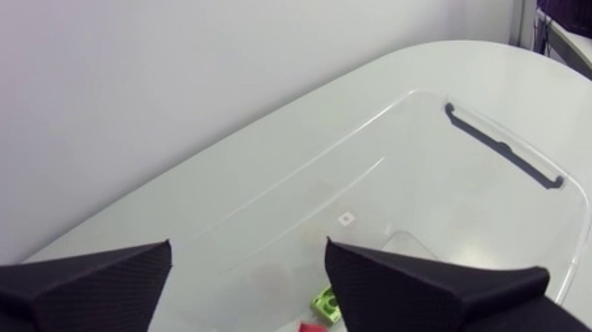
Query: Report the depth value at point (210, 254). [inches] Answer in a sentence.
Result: In this image, the depth of point (210, 254) is roughly 6.9 inches.
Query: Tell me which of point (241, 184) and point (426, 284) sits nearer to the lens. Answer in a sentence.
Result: Between point (241, 184) and point (426, 284), the one that comes first in depth is point (426, 284).
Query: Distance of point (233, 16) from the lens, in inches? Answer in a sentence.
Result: Point (233, 16) sits 16.4 inches from the camera.
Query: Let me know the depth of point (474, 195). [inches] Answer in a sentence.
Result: Point (474, 195) is at a depth of 13.6 inches.
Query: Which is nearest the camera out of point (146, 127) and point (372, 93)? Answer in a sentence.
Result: Between point (146, 127) and point (372, 93), the lens is nearest to point (146, 127).
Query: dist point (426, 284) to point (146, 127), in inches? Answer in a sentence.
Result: The real-world distance between point (426, 284) and point (146, 127) is approximately 18.5 inches.
